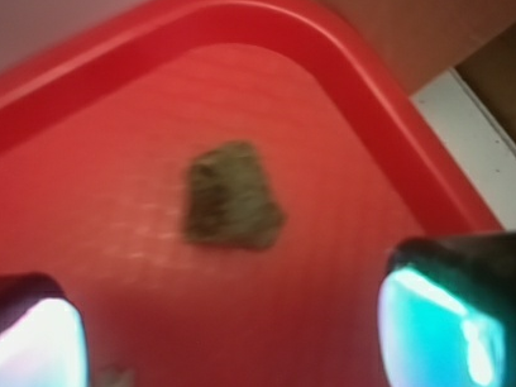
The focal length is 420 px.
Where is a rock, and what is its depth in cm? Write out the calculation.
Position in the image: (229, 199)
Opposite edges: (186, 191), (273, 196)
Size in pixels = sqrt((273 - 186)^2 + (196 - 191)^2) = 87 px
Real size: about 2.5 cm
Distance from the camera = focal length * real size / size in pixels = 420 * 2.5 / 87 = 12.1 cm
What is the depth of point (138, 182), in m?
0.145
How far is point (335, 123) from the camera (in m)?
0.159
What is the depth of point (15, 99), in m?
0.136
